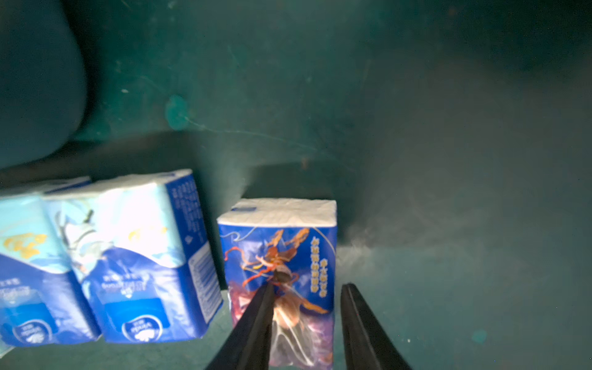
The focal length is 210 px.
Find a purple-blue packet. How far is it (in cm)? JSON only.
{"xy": [281, 244], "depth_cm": 8.4}
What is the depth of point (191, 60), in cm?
9.4
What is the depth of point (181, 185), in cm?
9.6
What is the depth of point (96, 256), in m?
0.09
